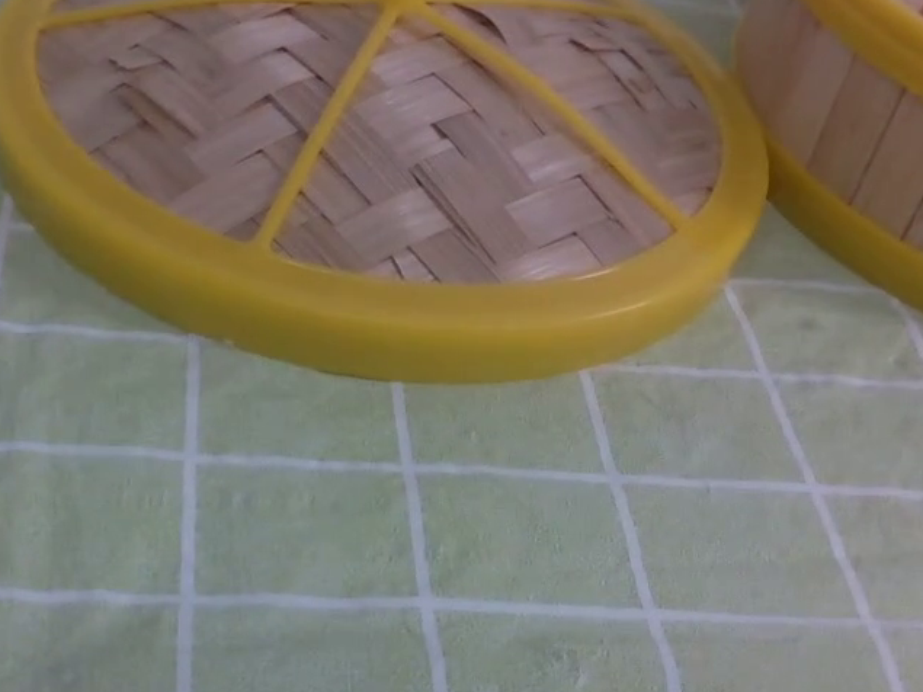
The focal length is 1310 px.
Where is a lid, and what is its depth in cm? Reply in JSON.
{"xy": [403, 166], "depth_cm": 33.8}
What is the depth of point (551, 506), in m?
0.302
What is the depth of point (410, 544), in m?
0.287
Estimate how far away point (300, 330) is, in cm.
31.3
